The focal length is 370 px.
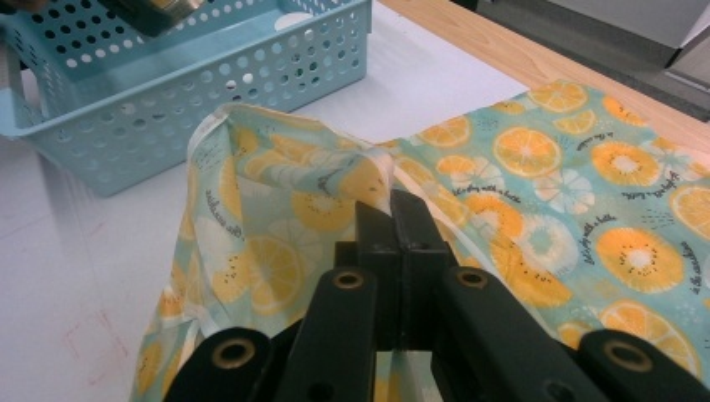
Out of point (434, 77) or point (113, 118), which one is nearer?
point (113, 118)

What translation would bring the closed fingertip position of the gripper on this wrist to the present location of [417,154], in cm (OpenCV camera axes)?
(4.3, -4.4, 18.6)

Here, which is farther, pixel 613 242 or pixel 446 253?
pixel 613 242

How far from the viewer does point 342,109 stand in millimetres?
346

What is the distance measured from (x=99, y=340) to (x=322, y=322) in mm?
243

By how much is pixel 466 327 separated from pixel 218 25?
486mm

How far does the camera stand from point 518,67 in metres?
0.398

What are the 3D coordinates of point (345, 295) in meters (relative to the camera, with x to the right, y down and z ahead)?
(-0.002, 0.018, 0.068)

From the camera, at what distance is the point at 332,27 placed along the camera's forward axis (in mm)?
303

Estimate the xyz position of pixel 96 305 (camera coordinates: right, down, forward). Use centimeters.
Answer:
(-17.6, 7.2, 24.6)

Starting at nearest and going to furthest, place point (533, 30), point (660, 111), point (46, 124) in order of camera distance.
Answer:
1. point (46, 124)
2. point (660, 111)
3. point (533, 30)

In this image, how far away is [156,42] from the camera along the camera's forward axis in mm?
419

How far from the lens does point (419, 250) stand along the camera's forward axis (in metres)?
0.079

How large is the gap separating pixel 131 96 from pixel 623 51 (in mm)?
1748

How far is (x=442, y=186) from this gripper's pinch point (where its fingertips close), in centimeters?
17.9

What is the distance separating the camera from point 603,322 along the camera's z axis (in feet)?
0.704

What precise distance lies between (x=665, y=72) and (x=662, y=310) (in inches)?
60.87

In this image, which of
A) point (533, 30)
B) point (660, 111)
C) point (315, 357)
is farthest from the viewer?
point (533, 30)

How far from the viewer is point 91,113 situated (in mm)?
243

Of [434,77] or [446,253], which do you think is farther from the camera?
[434,77]

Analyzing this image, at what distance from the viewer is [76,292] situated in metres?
0.253

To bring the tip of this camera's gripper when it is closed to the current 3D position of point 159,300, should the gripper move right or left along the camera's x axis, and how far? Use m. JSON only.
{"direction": "left", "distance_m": 0.137}

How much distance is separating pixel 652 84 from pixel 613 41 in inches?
10.06

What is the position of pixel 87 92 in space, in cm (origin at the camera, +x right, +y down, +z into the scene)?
(-28.8, -11.6, 39.0)

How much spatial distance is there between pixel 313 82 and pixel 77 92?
26.7 centimetres

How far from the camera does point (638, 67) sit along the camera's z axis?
1.350 m

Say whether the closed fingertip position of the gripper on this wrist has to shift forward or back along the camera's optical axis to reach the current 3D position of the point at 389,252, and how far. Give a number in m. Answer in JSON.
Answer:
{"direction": "back", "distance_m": 0.032}
